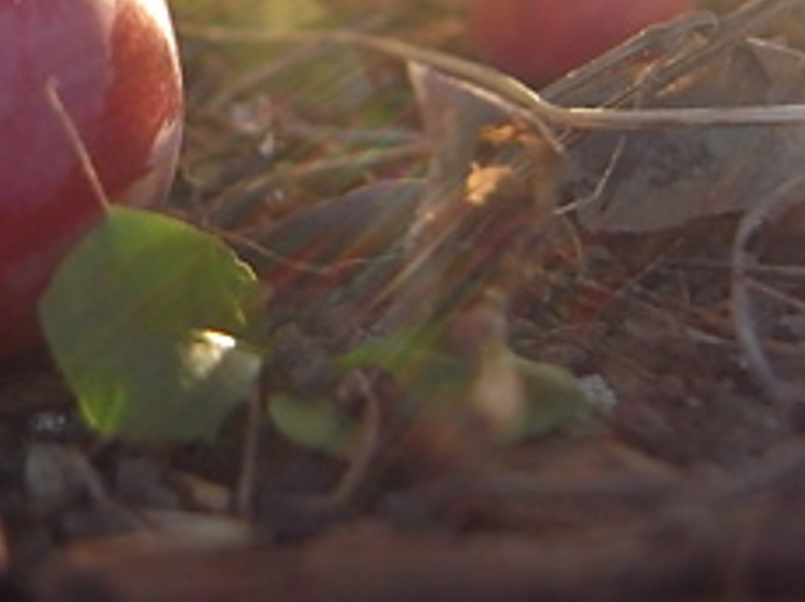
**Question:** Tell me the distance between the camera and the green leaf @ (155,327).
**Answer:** 4.8 inches

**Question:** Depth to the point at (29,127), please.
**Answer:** 5.0 inches

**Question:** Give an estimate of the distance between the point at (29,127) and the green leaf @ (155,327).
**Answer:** 0.5 inches

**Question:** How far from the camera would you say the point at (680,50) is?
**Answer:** 5.9 inches

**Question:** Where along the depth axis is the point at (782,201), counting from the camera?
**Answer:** 5.5 inches

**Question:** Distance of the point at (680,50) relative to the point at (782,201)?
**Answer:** 0.5 inches

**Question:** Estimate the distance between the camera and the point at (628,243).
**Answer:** 5.8 inches

